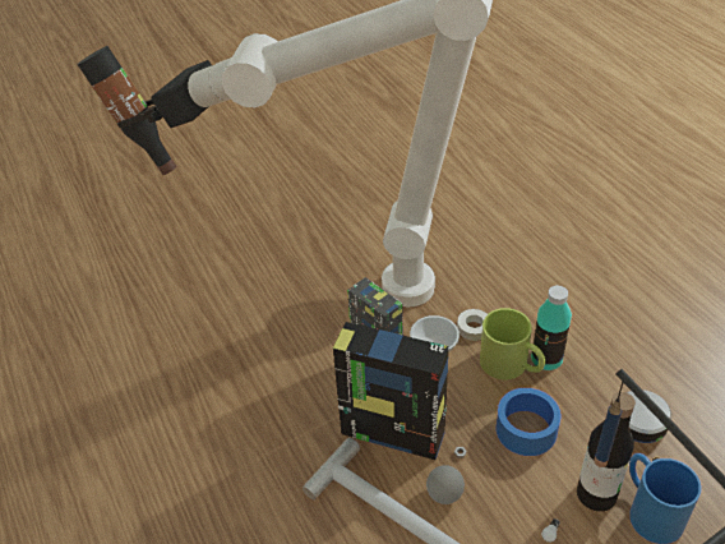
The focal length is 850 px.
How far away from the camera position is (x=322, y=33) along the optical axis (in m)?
1.20

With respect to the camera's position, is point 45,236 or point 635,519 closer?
point 635,519

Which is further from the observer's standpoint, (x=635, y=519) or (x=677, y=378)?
(x=677, y=378)

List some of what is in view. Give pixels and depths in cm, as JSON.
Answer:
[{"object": "bottle", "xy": [608, 480], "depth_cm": 121.1}, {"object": "mug", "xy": [507, 355], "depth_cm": 140.6}, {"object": "marker", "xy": [608, 434], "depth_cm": 96.6}]

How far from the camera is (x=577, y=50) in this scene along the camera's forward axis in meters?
2.19

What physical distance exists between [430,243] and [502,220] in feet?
0.53

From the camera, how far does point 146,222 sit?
5.837 ft

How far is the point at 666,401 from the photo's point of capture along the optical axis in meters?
1.41

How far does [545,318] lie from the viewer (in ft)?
4.54

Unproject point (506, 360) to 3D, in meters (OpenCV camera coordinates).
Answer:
(0.238, 0.147, 1.415)

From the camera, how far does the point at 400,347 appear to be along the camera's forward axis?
4.022ft

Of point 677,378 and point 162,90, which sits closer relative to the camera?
point 162,90

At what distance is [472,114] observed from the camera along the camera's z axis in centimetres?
200.9

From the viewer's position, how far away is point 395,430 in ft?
4.34

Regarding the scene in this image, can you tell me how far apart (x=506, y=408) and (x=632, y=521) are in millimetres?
248

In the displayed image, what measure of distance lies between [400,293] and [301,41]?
0.53 metres

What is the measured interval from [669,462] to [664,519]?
0.259 feet

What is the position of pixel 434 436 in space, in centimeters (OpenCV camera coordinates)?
(11.0, 24.9, 129.7)
